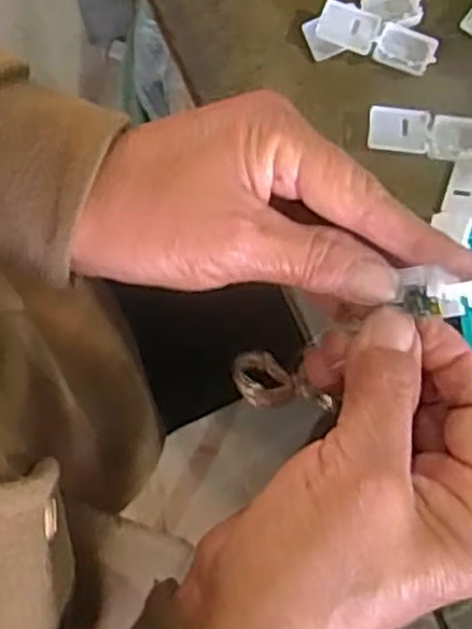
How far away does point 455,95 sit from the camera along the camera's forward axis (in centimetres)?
36.4

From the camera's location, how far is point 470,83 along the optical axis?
36.4cm

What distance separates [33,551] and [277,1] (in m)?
0.269

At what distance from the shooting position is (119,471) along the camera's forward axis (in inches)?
15.59

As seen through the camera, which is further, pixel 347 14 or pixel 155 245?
pixel 347 14

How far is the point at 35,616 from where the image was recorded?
225 mm

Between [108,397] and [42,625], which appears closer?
[42,625]

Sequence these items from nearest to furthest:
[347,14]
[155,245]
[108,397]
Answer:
1. [155,245]
2. [347,14]
3. [108,397]

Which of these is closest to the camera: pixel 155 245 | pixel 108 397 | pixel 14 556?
pixel 14 556

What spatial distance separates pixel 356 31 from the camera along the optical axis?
1.159 feet

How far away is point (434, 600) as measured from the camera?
243 millimetres

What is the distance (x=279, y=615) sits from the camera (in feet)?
0.740

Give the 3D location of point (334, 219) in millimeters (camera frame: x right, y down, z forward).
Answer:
(32, -31, 253)

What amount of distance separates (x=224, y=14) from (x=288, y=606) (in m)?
0.262

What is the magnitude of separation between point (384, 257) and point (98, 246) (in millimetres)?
94

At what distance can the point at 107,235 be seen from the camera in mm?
237

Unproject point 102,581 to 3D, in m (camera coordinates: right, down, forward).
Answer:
(-0.060, 0.117, 0.356)

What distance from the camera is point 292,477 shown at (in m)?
0.234

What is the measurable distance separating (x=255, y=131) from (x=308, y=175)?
0.022m

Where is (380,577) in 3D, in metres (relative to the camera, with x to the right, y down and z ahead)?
(0.039, 0.071, 0.229)

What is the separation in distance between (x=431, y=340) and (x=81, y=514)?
18.3 cm

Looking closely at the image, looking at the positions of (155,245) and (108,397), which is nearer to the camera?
(155,245)

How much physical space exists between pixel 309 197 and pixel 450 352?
0.067 metres
